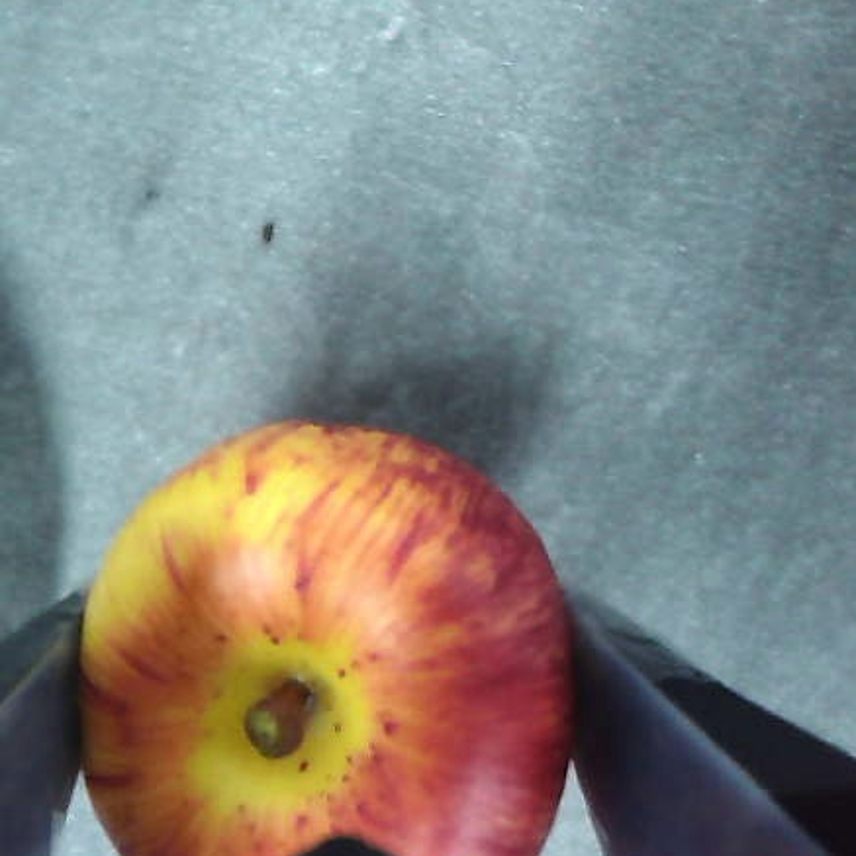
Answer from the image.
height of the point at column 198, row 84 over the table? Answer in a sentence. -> It's 0.000 meters up.
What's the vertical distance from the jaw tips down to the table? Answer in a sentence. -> I'd estimate 0.035 meters.
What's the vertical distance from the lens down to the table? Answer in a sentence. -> It's 0.168 meters up.
